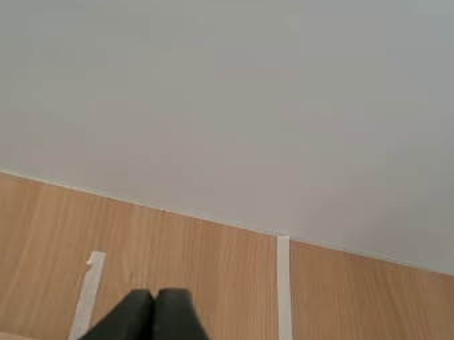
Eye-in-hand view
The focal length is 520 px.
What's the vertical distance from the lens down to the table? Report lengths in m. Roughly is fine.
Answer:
It's 0.38 m up.
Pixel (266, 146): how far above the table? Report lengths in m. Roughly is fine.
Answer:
Its height is 0.11 m.
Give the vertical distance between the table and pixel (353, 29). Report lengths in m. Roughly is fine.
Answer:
Its height is 0.22 m.
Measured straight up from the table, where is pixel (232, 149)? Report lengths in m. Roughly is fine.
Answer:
Its height is 0.10 m.
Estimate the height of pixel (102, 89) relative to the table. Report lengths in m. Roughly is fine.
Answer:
Its height is 0.12 m.
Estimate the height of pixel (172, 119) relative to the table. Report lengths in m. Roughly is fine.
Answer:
Its height is 0.11 m.
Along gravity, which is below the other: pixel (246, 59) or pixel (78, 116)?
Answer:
It's pixel (78, 116).
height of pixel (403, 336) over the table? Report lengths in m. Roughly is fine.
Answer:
It's 0.00 m up.
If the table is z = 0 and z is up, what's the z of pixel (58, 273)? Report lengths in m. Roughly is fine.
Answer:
Its height is 0.00 m.
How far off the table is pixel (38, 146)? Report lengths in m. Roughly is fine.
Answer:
Its height is 0.04 m.
